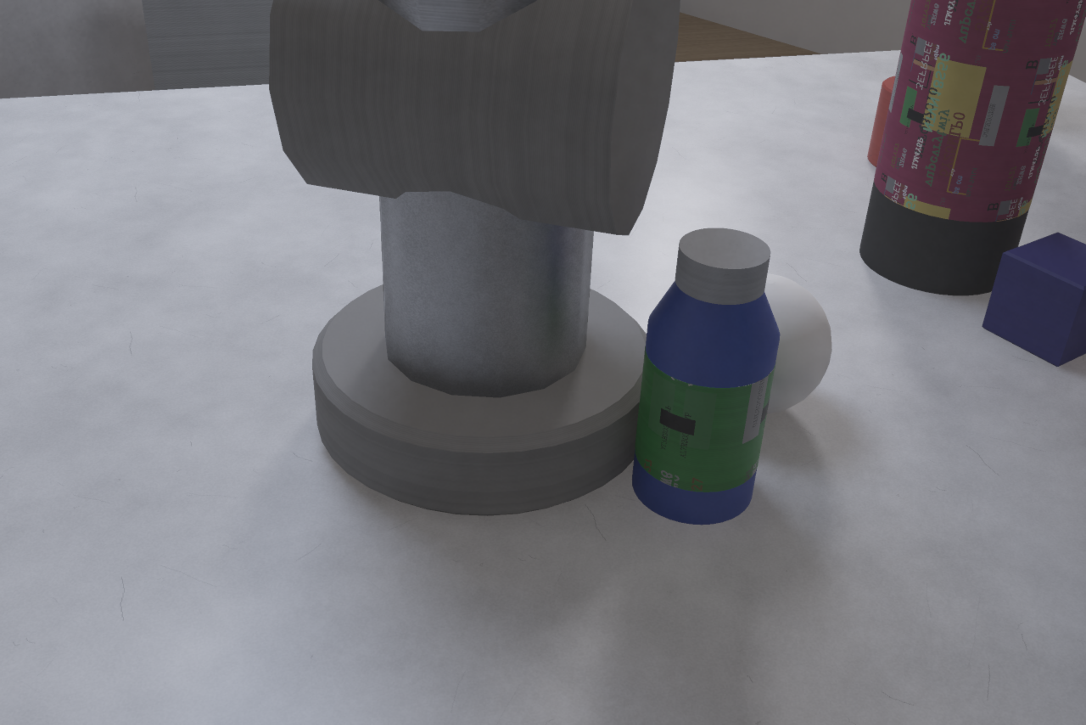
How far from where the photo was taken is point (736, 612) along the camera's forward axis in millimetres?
370

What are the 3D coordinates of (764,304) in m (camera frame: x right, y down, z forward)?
(0.074, -0.019, 0.376)

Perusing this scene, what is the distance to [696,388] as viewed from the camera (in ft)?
1.233

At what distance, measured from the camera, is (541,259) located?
0.384m

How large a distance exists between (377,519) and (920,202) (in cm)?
30.8

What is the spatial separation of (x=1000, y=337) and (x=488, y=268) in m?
0.275

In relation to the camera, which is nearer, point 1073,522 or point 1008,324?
point 1073,522

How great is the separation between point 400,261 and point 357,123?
0.058 meters

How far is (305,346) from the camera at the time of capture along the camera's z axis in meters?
0.497

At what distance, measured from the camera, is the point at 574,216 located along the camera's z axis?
35.9 centimetres

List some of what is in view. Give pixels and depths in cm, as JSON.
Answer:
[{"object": "bottle", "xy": [707, 380], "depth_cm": 37.4}]

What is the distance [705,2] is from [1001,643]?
4.303 metres

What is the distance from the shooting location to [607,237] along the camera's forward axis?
600 mm

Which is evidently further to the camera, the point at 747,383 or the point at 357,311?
the point at 357,311

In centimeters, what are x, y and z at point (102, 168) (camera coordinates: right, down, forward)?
(-25.3, -11.1, 65.1)

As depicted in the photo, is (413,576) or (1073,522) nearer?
(413,576)

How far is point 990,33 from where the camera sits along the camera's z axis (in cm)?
49.3

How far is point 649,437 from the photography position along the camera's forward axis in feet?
1.310
